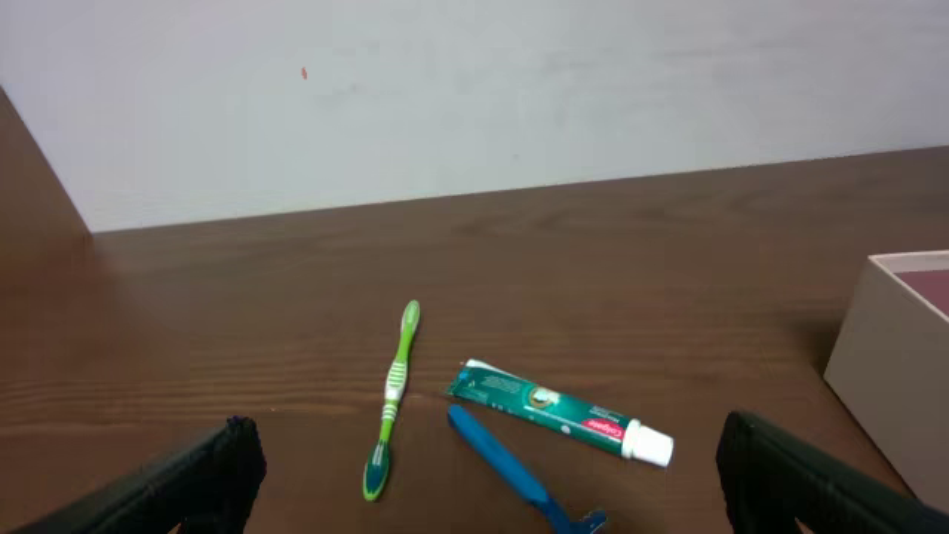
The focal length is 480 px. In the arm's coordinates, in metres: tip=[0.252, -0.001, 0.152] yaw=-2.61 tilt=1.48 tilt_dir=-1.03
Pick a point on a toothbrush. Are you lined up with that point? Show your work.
Toothbrush: at (393, 402)
Spot straight below the gripper: below the picture
Error right in the picture ≈ -0.069 m
Error up in the picture ≈ 0.162 m
Picture right, in the arm's axes = (cos(yaw), sin(yaw)) = (cos(-2.61), sin(-2.61)) = (-0.862, -0.507)
Picture up, in the arm's axes = (-sin(yaw), cos(yaw)) = (0.507, -0.862)
Move = error right × picture right + error up × picture up = -0.069 × (-0.862, -0.507) + 0.162 × (0.507, -0.862) = (0.142, -0.105) m
New position = tip + move = (0.252, -0.001) + (0.142, -0.105) = (0.394, -0.106) m
Distance to move = √(0.142² + (-0.105)²) = 0.177 m
Lined up (within 0.02 m)? 0.177 ≥ 0.02, so no
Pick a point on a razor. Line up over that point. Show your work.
Razor: at (512, 472)
Spot straight below the gripper: below the picture
Error right in the picture ≈ 0.006 m
Error up in the picture ≈ 0.097 m
Picture right, in the arm's axes = (cos(yaw), sin(yaw)) = (cos(-2.61), sin(-2.61)) = (-0.862, -0.507)
Picture up, in the arm's axes = (-sin(yaw), cos(yaw)) = (0.507, -0.862)
Move = error right × picture right + error up × picture up = 0.006 × (-0.862, -0.507) + 0.097 × (0.507, -0.862) = (0.044, -0.087) m
New position = tip + move = (0.252, -0.001) + (0.044, -0.087) = (0.296, -0.088) m
Distance to move = √(0.044² + (-0.087)²) = 0.097 m
Lined up to begin with (within 0.02 m)? 0.097 ≥ 0.02, so no
